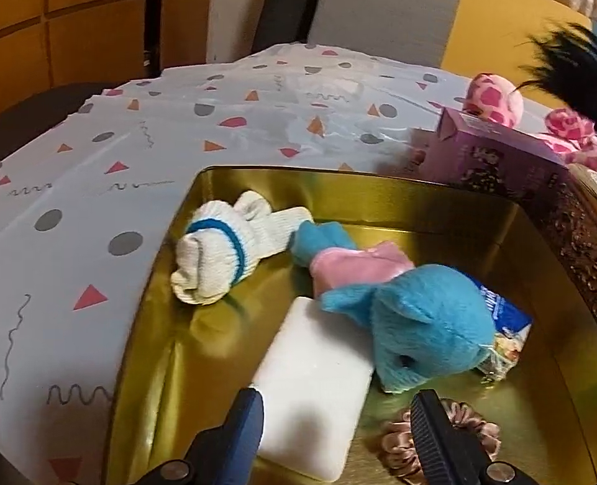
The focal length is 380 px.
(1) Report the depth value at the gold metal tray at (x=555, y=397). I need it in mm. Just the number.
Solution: 203
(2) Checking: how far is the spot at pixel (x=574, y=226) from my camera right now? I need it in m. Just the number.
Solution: 0.27
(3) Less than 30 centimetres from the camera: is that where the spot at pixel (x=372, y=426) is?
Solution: yep
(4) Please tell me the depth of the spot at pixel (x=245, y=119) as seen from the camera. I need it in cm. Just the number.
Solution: 48
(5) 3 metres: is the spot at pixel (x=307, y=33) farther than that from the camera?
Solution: nope
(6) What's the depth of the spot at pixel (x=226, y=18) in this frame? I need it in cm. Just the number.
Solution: 129
